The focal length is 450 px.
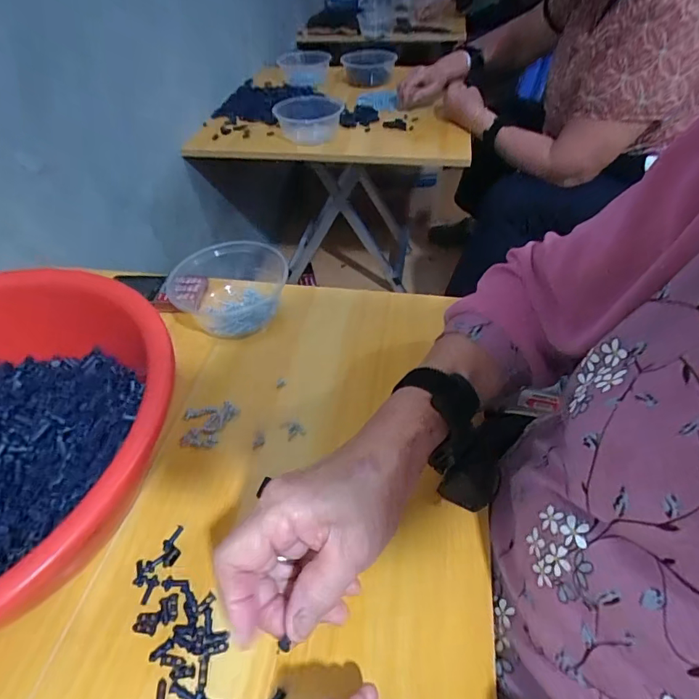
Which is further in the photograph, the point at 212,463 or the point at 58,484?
the point at 212,463

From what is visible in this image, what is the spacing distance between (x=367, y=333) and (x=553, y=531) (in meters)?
0.293

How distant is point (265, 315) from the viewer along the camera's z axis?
1.761 feet

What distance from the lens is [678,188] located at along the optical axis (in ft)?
0.820

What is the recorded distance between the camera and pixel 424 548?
0.360m

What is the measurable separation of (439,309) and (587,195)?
20.27 inches

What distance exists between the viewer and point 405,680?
30.2 centimetres

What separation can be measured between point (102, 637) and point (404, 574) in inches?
8.72

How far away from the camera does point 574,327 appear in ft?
1.060

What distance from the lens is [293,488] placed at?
24.9 centimetres

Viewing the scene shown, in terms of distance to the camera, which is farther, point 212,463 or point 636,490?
point 212,463

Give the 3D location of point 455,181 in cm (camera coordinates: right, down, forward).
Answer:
(36.0, -57.1, 152.8)

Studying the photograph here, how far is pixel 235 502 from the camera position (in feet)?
1.269

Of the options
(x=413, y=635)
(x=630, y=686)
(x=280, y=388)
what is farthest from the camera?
(x=280, y=388)

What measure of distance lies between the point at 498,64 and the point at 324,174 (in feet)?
1.555

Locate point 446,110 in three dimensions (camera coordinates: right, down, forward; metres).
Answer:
(0.214, -0.528, 0.991)

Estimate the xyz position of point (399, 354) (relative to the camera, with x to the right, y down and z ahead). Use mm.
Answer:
(55, 6, 501)

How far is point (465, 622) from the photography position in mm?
327

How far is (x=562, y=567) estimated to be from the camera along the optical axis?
26.8 centimetres

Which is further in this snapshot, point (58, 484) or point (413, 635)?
point (58, 484)

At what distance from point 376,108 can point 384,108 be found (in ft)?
0.061

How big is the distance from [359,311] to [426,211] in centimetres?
109.9

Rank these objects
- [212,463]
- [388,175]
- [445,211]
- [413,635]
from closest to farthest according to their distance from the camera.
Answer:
1. [413,635]
2. [212,463]
3. [388,175]
4. [445,211]
